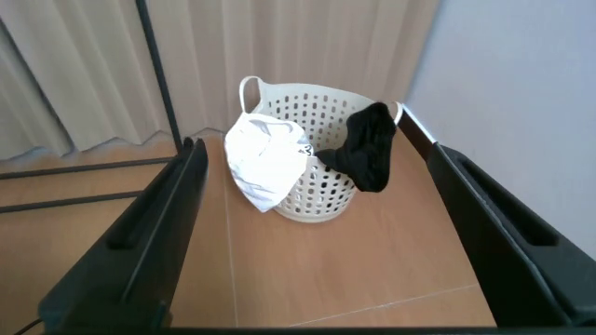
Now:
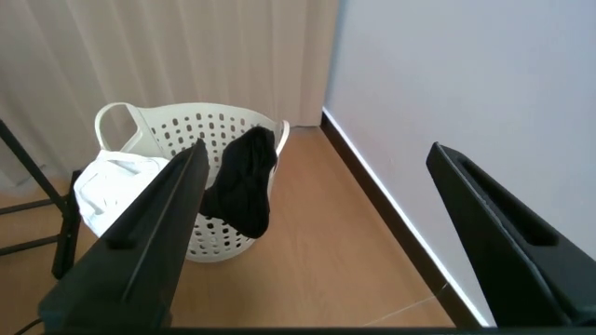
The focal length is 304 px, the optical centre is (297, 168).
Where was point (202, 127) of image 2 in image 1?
[306, 106]
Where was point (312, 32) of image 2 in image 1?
[407, 30]
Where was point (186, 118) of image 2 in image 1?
[296, 97]
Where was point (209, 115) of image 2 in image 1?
[315, 96]
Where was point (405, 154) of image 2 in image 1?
[494, 144]
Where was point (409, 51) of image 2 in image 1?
[511, 49]
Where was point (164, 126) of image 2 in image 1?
[278, 101]
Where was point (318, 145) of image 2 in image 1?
hidden
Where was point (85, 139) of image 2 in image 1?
[198, 110]
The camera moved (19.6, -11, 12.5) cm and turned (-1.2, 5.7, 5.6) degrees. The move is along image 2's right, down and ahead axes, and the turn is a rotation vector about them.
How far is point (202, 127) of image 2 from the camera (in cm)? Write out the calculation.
Same point in image 1: (306, 106)
Lens distortion: small
Corrected for the turn = (306, 106) rotated by (1.2, -5.7, -5.6) degrees = (269, 100)
Parallax in x = 269 - 202 = 67 px
Pixels from centre = 269 - 297 = -28 px
Depth = (focal length · move right - pixels from centre · move ahead) / parallax = (304 · 19.6 - (-28) · 12.5) / 67 = (5958.4 - (-350)) / 67 = 6308.4 / 67 = 94.2 cm
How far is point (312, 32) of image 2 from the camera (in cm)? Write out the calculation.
Same point in image 1: (407, 30)
Lens distortion: small
Corrected for the turn = (407, 30) rotated by (1.2, -5.7, -5.6) degrees = (361, 18)
Parallax in x = 361 - 312 = 49 px
Pixels from centre = 361 - 297 = 64 px
Depth = (focal length · move right - pixels from centre · move ahead) / parallax = (304 · 19.6 - 64 · 12.5) / 49 = (5958.4 - 800) / 49 = 5158.4 / 49 = 105.3 cm
